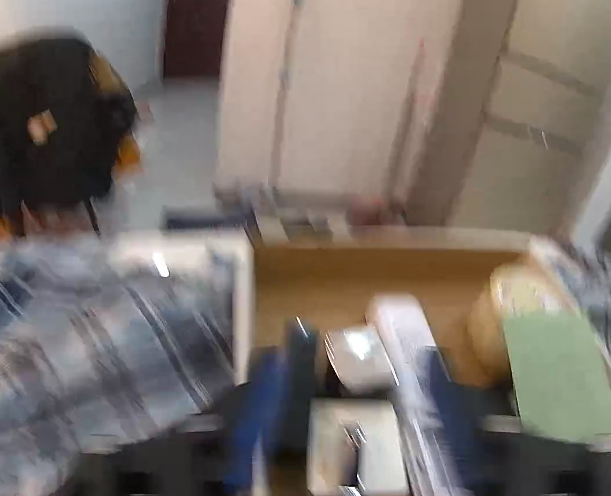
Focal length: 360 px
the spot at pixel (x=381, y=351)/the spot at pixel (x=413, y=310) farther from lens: the spot at pixel (x=413, y=310)
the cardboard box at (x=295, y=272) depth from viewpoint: 251mm
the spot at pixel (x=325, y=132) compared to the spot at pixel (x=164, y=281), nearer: the spot at pixel (x=164, y=281)
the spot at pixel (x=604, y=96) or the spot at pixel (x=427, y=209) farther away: the spot at pixel (x=427, y=209)
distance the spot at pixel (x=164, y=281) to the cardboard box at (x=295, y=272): 93mm
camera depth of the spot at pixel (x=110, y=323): 188mm
